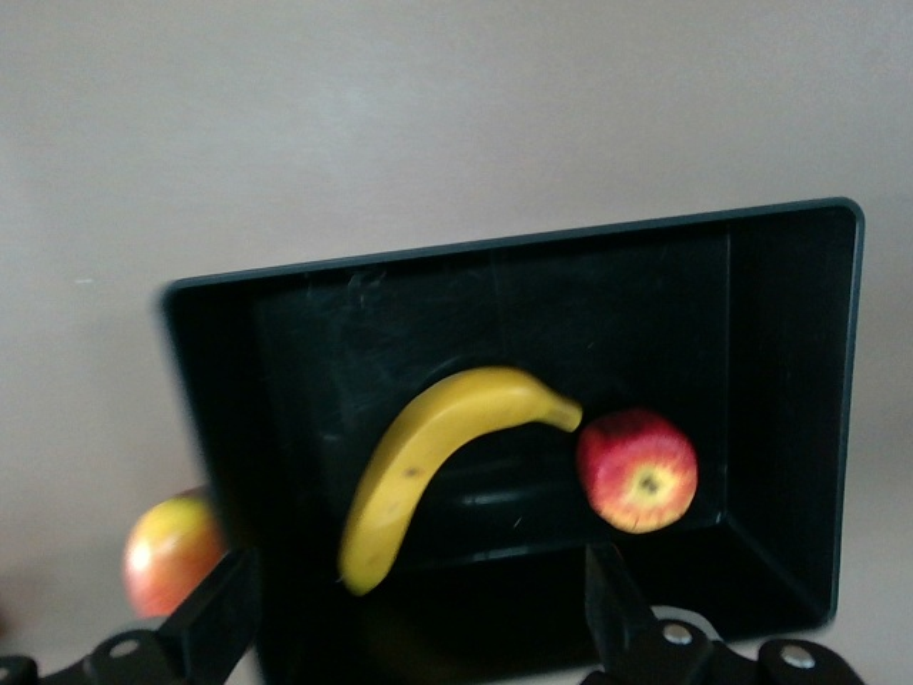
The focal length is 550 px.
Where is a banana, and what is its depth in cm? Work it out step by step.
Position in the image: (480, 400)
Endpoints: (342, 533), (537, 380)
Size in the image = √((537 − 342)² + (533 − 380)²) = 248 px
Physical size ≈ 15.8 cm
Distance = focal length × physical size ÷ size in the image = 550 × 15.8 ÷ 248 = 35.0 cm
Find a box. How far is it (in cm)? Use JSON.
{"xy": [711, 320], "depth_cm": 36.3}
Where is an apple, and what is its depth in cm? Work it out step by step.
Position in the image: (635, 460)
Endpoints: (619, 411), (658, 529)
Size in the image = √((658 − 619)² + (529 − 411)²) = 124 px
Physical size ≈ 7.3 cm
Distance = focal length × physical size ÷ size in the image = 550 × 7.3 ÷ 124 = 32.4 cm
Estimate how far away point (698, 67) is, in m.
0.323
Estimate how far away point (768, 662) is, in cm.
9.5
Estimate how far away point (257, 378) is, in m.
0.339
